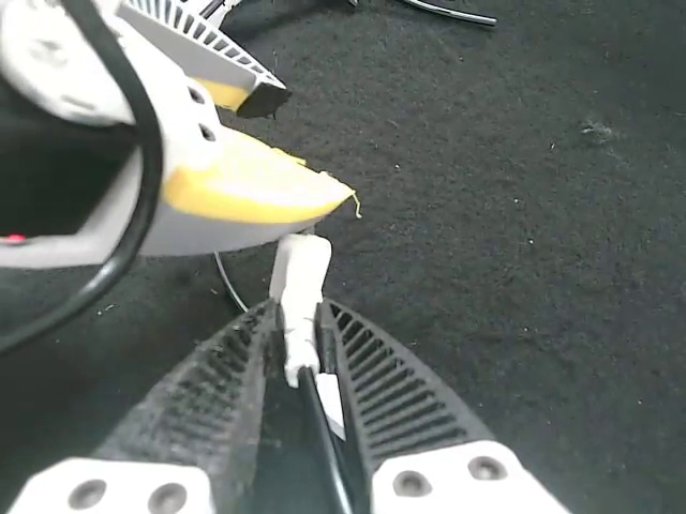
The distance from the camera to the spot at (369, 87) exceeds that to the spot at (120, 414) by 3.0 in.
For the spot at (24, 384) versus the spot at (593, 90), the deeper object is the spot at (593, 90).
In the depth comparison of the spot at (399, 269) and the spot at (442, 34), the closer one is the spot at (399, 269).
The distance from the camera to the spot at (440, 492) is 2.8 in.
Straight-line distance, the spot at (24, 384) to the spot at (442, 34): 10.4 in.
